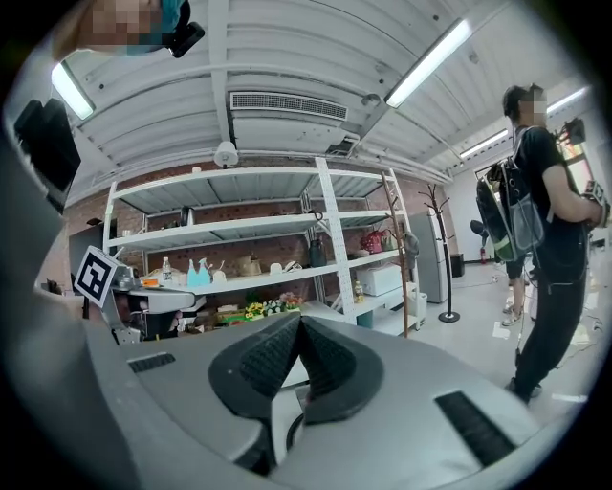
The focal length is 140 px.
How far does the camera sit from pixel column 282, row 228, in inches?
50.7 inches from the camera.

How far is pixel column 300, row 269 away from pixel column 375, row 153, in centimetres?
Close to 206.0 centimetres.

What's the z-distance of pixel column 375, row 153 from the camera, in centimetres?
Its depth is about 183.9 centimetres.

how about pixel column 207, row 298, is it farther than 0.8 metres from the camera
yep

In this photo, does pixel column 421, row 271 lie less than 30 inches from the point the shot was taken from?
nope

